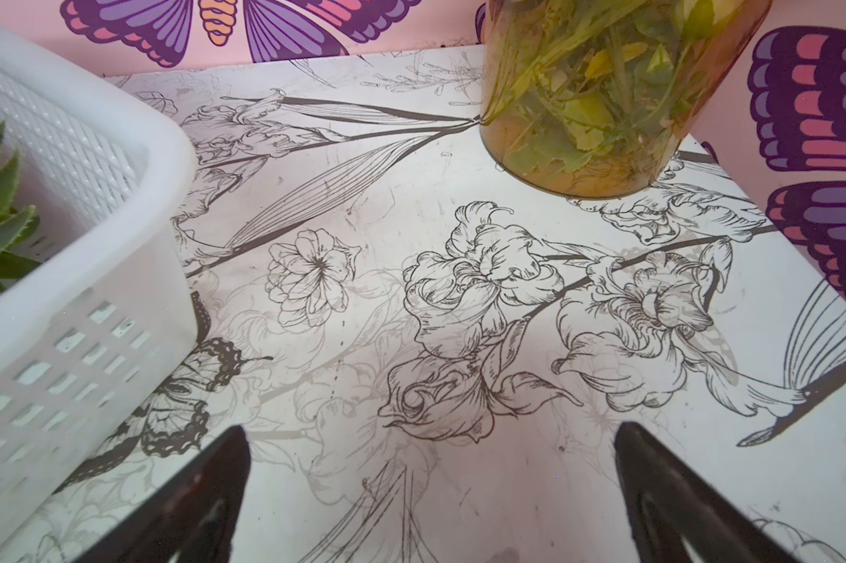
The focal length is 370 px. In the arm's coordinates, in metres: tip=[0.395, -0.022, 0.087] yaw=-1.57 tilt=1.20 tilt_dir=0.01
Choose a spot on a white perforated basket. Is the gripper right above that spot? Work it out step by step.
White perforated basket: pixel (35, 377)
Spot straight below the gripper: (435, 505)
Error right in the picture ~ -0.123 m
Error up in the picture ~ 0.019 m
Picture right, in the arm's axes = (cos(yaw), sin(yaw)) = (cos(-1.57), sin(-1.57)) = (0.001, -1.000)
Picture up, in the arm's axes = (-sin(yaw), cos(yaw)) = (1.000, 0.001)
Move = error right * picture right + error up * picture up = -0.123 * (0.001, -1.000) + 0.019 * (1.000, 0.001) = (0.019, 0.123) m
Goal = tip + move = (0.395, -0.022) + (0.019, 0.123) = (0.414, 0.101) m
Distance to move = sqrt(0.019**2 + 0.123**2) = 0.124 m
Lined up (within 0.02 m)? 0.124 >= 0.02, so no
